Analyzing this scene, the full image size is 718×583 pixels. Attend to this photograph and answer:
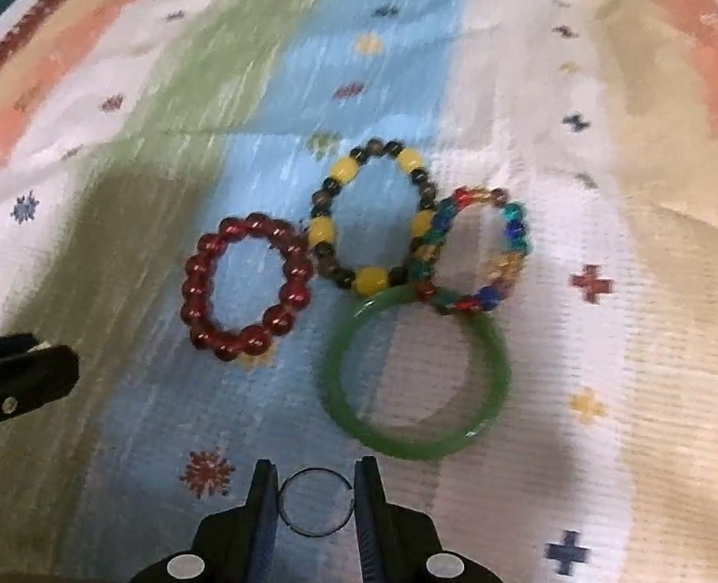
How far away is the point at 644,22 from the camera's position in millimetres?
318

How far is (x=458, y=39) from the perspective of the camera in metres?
0.30

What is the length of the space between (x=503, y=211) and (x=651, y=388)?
0.345 ft

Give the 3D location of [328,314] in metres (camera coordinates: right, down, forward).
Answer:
(-0.013, 0.010, 0.208)

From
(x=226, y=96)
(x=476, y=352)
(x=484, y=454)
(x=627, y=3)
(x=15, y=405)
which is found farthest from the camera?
(x=627, y=3)

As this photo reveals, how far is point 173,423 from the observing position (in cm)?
18.7

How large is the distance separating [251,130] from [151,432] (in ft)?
0.59

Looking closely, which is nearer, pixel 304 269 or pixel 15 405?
pixel 15 405

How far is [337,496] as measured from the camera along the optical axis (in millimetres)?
168

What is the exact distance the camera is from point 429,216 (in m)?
0.22

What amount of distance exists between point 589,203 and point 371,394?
14.4cm

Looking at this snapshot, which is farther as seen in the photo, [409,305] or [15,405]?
[409,305]

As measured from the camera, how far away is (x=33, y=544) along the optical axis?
0.16m

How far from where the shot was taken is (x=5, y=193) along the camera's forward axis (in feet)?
0.91

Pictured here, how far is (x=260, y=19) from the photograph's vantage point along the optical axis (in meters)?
0.34

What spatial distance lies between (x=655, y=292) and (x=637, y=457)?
0.08 m

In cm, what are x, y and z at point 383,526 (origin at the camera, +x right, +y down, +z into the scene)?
(0.5, 4.6, 8.6)
